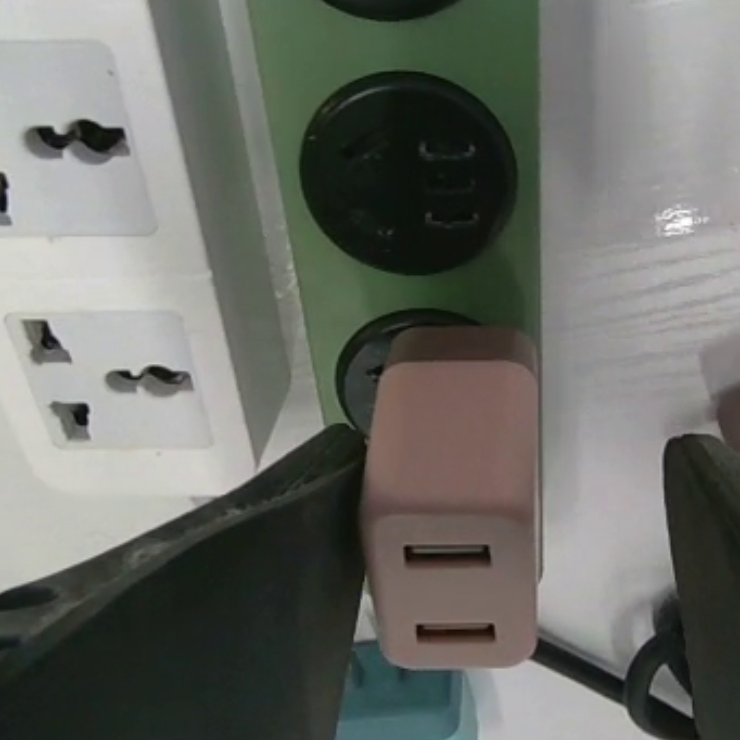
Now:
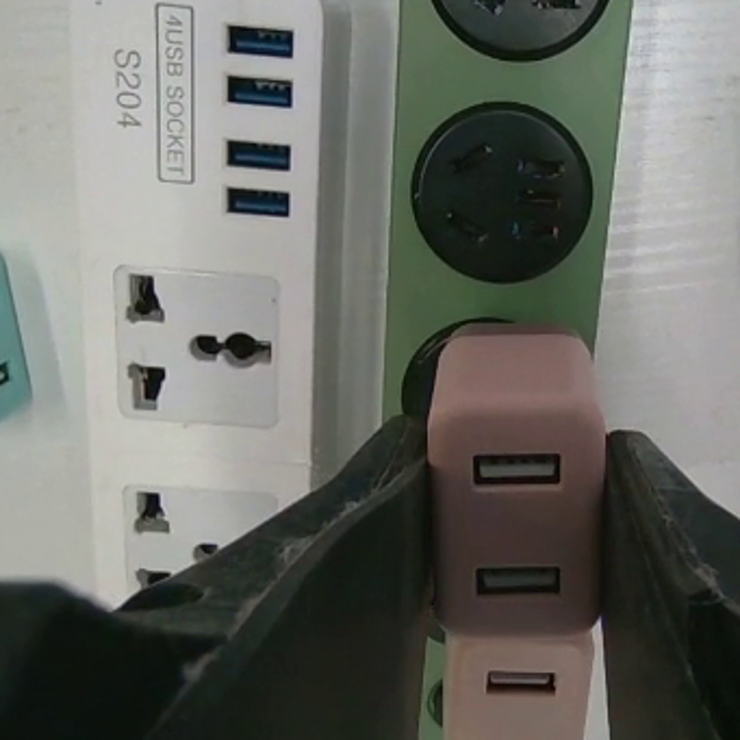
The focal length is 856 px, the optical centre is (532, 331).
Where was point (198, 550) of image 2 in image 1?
[113, 377]
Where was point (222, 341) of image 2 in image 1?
[63, 132]
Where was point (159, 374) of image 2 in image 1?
[0, 180]
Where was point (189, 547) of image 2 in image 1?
[100, 376]
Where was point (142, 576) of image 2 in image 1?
[58, 409]
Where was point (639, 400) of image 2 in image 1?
[614, 156]
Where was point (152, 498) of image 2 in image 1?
[41, 325]
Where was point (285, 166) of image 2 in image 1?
out of view
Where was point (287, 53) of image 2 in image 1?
out of view
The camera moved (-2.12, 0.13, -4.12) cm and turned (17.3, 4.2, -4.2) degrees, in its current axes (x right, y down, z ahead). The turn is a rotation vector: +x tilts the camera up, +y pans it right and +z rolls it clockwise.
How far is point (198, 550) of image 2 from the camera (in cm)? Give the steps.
In image 1: (113, 377)
Lens distortion: small
With the camera's turn undone = (113, 377) rotated by (-17.3, -4.2, 4.2) degrees = (-9, 619)
Parallax in x = -9 - 198 = -207 px
Pixels from centre = -9 - 532 = -541 px
Depth = (focal length * move right - pixels from centre * move ahead) / parallax = (856 * (-2.12) - (-541) * (-4.12)) / (-207) = (-1814.72 - 2228.92) / (-207) = -4043.64 / (-207) = 19.5 cm
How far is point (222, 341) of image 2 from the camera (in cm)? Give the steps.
In image 1: (63, 132)
Lens distortion: small
With the camera's turn undone = (63, 132) rotated by (-17.3, -4.2, 4.2) degrees = (0, 355)
Parallax in x = 0 - 222 = -222 px
Pixels from centre = 0 - 532 = -532 px
Depth = (focal length * move right - pixels from centre * move ahead) / parallax = (856 * (-2.12) - (-532) * (-4.12)) / (-222) = (-1814.72 - 2191.84) / (-222) = -4006.56 / (-222) = 18.0 cm
